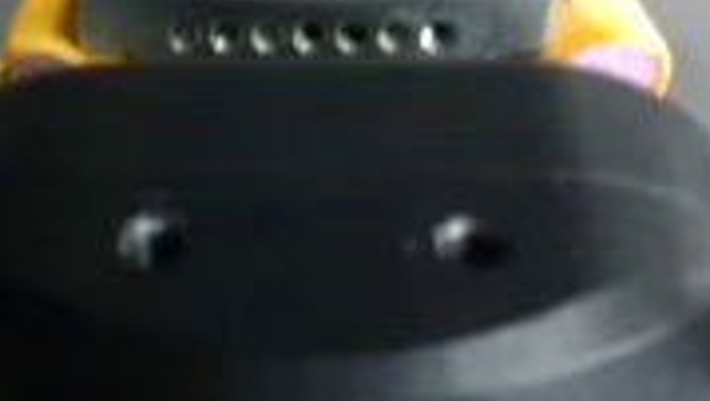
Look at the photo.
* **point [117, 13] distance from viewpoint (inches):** 4.6
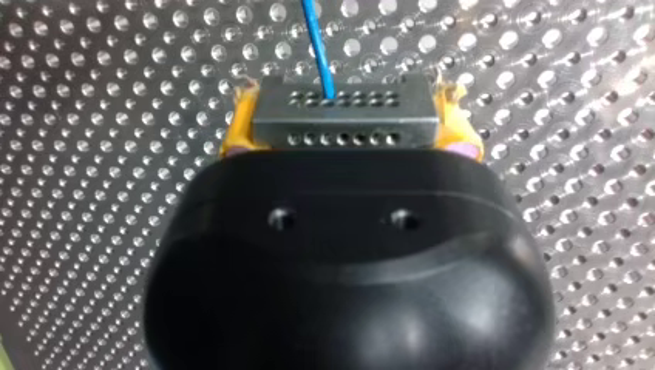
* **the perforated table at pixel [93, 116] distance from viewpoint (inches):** 12.7
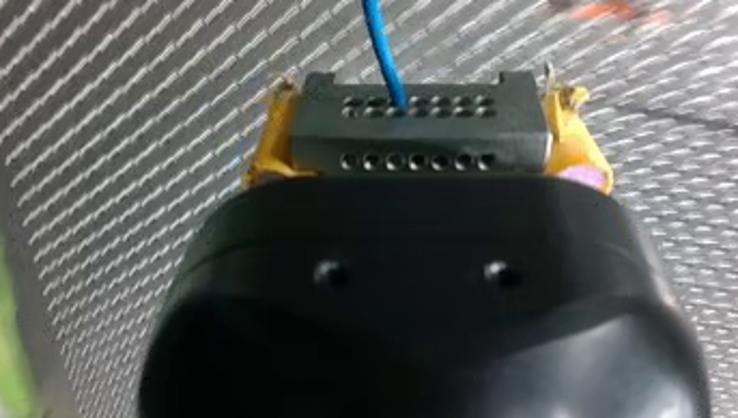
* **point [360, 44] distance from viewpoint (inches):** 16.6
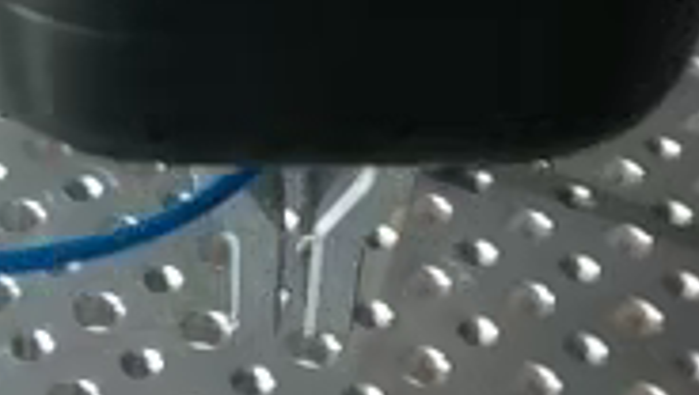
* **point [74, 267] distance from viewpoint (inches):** 8.4
